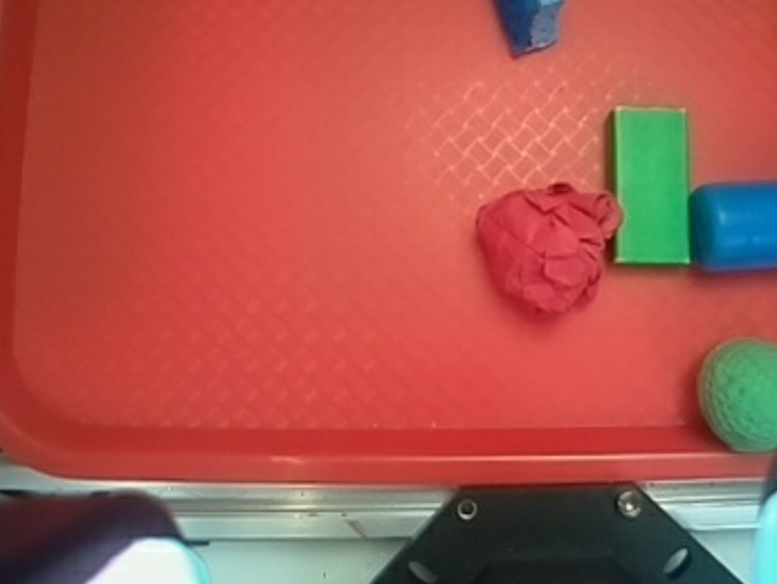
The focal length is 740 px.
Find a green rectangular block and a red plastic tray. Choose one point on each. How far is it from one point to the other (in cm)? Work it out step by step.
Green rectangular block: pixel (652, 187), depth ≈ 29.5 cm
Red plastic tray: pixel (257, 254), depth ≈ 30.2 cm
Difference in the image plane ≈ 16.2 cm
Depth difference = 30.2 - 29.5 = 0.7 cm
Distance = sqrt(difference in the image plane^2 + depth difference^2) = sqrt(16.2^2 + 0.7^2) = 16.2 cm
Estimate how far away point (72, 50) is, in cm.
31.1
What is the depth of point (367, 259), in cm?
30.2
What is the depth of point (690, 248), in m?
0.29
